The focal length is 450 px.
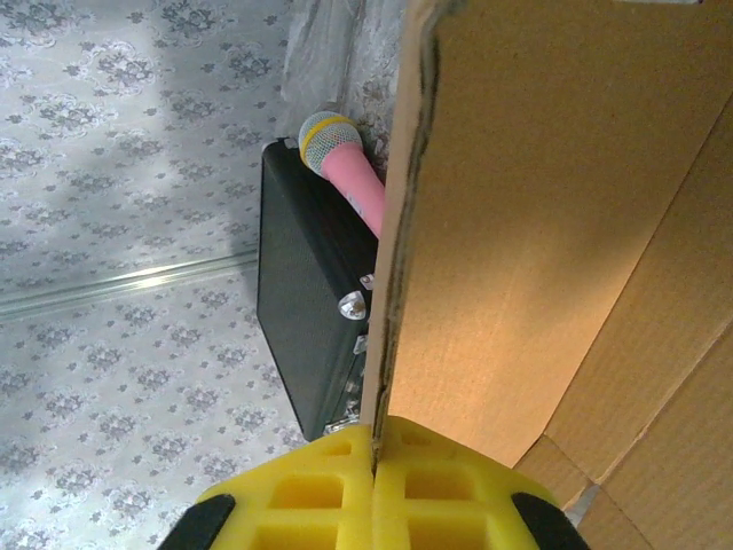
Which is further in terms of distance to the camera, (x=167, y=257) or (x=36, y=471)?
(x=167, y=257)

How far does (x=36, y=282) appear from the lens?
0.718 m

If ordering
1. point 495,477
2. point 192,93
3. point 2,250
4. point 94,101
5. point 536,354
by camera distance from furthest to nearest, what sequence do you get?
point 2,250 > point 192,93 > point 94,101 > point 536,354 > point 495,477

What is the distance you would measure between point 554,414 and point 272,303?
37.0cm

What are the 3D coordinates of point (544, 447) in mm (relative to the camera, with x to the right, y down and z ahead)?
(89, 87, 224)

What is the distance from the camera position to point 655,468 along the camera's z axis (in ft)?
0.591

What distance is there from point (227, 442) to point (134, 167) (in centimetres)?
44.9

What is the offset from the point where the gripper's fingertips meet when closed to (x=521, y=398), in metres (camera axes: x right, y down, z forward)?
(0.064, 0.017, 0.096)

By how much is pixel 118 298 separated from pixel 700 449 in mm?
841

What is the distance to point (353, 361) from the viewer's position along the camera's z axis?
0.382 metres

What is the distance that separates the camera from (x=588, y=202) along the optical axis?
0.136 m

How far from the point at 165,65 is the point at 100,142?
13.3 cm

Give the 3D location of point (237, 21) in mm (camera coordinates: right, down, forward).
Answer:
(-134, -261, 455)

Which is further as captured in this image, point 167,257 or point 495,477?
point 167,257

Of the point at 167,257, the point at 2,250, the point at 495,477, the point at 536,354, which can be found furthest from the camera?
the point at 167,257

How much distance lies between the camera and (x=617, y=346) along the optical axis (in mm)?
182

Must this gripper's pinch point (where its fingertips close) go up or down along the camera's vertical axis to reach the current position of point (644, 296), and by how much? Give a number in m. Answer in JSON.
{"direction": "up", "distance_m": 0.028}

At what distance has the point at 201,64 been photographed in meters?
0.483

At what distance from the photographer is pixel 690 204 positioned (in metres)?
0.151

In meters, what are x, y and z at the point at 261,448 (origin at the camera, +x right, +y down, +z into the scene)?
(-0.177, 0.289, 0.743)

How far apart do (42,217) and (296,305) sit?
16.46 inches

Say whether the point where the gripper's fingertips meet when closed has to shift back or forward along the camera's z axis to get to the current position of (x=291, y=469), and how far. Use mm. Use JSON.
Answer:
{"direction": "back", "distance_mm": 21}

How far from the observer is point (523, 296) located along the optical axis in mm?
148

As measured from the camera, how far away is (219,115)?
0.555m

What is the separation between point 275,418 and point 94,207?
1.426ft

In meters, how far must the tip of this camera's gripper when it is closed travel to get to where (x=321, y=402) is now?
0.363

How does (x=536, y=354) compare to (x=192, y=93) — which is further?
(x=192, y=93)
